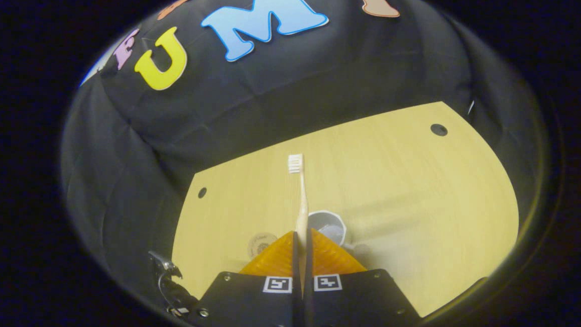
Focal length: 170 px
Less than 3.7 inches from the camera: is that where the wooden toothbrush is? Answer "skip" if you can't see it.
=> no
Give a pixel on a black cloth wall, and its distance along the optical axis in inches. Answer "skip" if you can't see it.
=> (x=280, y=93), 19.2 inches
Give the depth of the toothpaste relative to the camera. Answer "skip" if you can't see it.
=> skip
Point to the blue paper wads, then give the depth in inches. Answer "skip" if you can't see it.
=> skip
